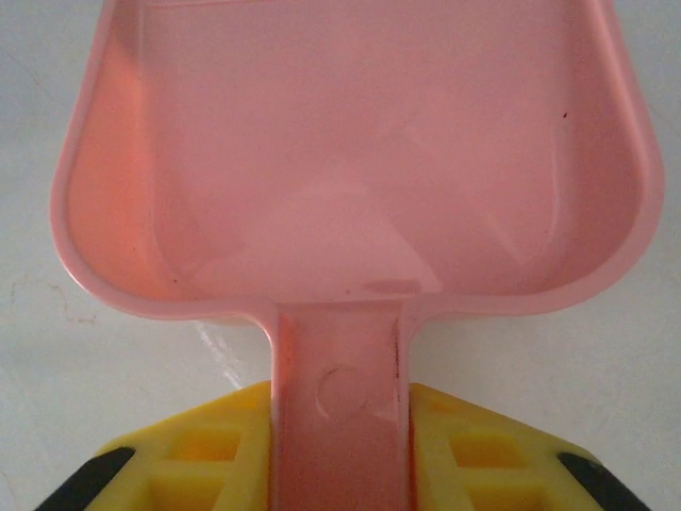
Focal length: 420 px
distance from pixel (339, 203) to the pan near (351, 160) = 0.6 in
deeper of pixel (70, 342) and the pan near (351, 160) = Pixel (70, 342)
pixel (567, 452) observed depth = 2.7 in
Euclidean pixel (395, 285)–pixel (567, 452) = 2.3 in
pixel (395, 285) distance from lens = 4.6 in
more distant of pixel (339, 203) / pixel (325, 417) = Pixel (339, 203)
Euclidean pixel (501, 150)–pixel (586, 241) = 1.4 in
estimated depth of pixel (586, 241) = 4.1 in
